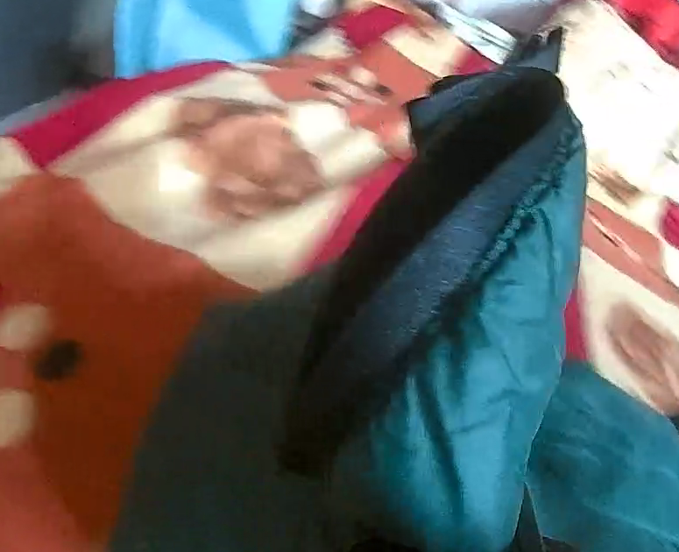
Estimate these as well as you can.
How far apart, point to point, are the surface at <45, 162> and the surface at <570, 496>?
Roughly 456mm
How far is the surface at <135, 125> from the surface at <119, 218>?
Roughly 117mm
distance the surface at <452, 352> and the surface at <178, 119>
Roughly 454mm
